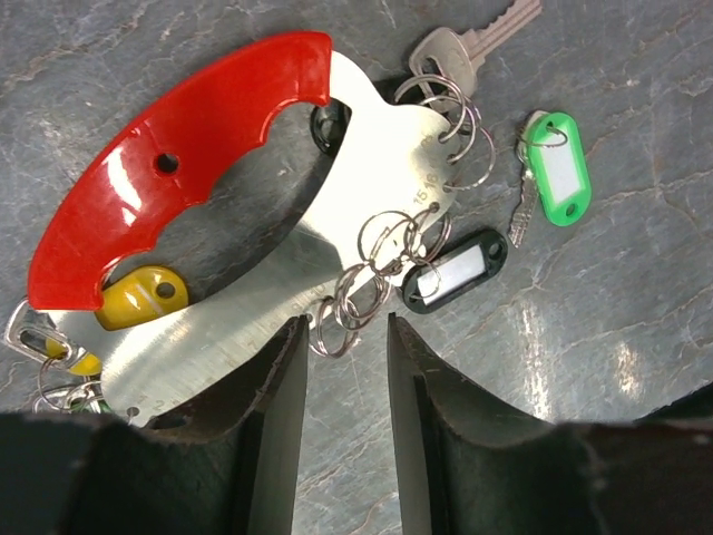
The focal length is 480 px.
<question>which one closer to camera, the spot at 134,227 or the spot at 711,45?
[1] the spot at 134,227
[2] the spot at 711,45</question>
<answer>1</answer>
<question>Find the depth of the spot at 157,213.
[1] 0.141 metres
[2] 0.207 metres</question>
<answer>1</answer>
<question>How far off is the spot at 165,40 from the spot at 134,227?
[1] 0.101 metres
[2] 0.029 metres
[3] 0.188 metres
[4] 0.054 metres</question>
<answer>4</answer>
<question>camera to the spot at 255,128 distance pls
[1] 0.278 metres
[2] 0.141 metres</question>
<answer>2</answer>
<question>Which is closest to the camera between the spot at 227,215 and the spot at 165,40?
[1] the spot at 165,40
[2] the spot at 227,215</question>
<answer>1</answer>
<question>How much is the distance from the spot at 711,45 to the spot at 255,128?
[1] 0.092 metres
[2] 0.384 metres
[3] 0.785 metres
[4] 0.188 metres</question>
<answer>4</answer>
